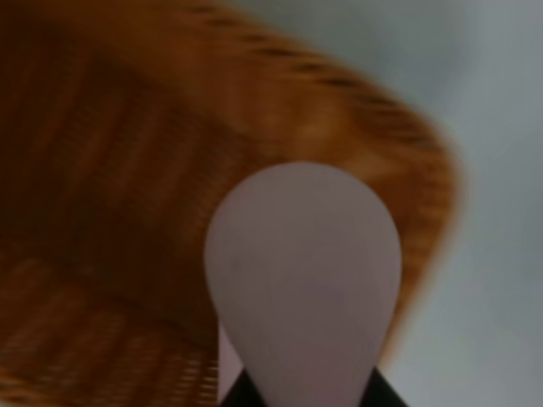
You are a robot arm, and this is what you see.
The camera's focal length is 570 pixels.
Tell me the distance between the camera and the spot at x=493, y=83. Roughly 320 mm.
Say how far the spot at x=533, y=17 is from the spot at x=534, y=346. Roughly 184 mm.
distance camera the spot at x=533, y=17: Roughly 319 mm.
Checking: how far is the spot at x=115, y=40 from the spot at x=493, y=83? Roughly 208 mm.
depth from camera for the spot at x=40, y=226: Roughly 323 mm.
